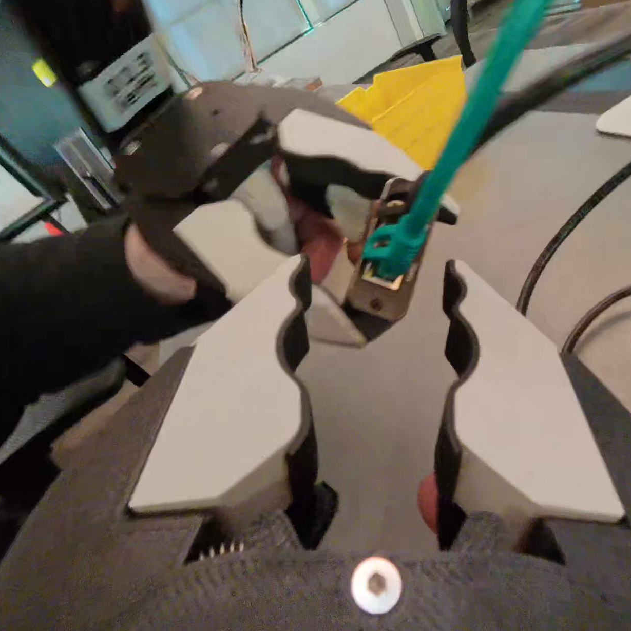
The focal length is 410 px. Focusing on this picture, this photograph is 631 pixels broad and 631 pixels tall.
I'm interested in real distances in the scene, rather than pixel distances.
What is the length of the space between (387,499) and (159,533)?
20.4 centimetres

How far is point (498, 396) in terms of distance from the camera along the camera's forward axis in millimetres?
77

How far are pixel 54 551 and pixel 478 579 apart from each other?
0.06m

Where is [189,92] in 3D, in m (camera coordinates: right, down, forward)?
(-0.058, -0.109, 0.208)

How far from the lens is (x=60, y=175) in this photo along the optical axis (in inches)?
97.68

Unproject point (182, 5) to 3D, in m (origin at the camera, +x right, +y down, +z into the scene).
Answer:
(-1.315, -3.207, 4.420)

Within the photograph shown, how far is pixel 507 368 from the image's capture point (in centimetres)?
8.2

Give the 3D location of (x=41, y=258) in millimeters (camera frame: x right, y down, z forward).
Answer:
(-182, -40, 314)

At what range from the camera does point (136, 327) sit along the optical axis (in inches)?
11.90

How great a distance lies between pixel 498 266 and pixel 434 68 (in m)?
0.34

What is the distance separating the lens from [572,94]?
464 millimetres

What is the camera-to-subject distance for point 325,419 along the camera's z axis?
31.5 centimetres

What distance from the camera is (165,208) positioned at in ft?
0.61

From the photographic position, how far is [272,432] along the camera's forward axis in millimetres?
76

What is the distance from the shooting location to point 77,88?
0.17m

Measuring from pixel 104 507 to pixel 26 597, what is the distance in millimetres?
12
